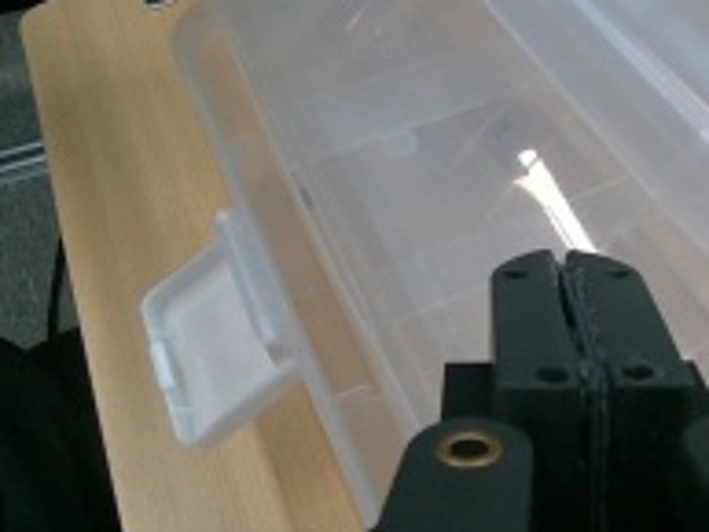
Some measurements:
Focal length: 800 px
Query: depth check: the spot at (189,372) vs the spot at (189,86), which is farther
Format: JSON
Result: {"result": "spot at (189,86)"}
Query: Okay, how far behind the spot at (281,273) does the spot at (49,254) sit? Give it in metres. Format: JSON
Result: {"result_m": 1.057}
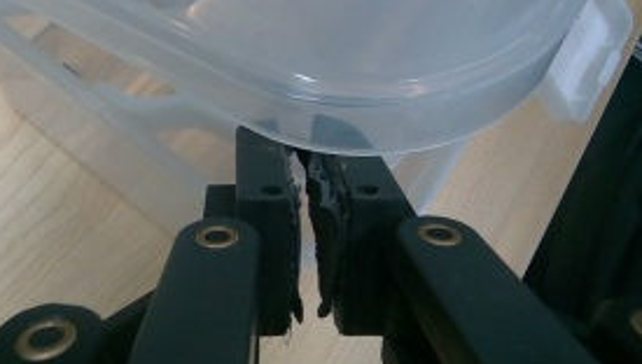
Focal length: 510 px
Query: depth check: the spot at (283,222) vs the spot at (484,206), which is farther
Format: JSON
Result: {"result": "spot at (484,206)"}
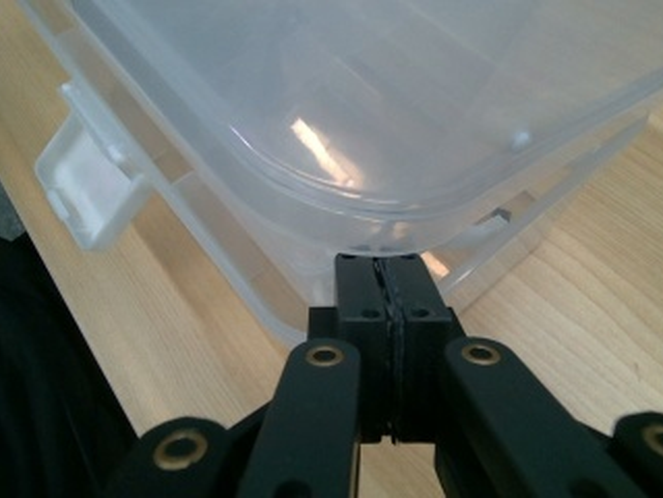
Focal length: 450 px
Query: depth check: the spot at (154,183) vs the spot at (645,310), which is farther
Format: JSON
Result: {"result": "spot at (645,310)"}
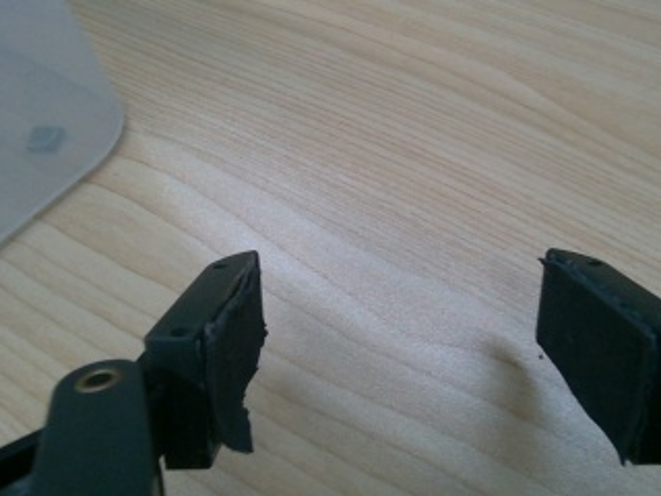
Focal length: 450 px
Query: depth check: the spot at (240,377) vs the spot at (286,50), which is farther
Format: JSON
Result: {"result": "spot at (286,50)"}
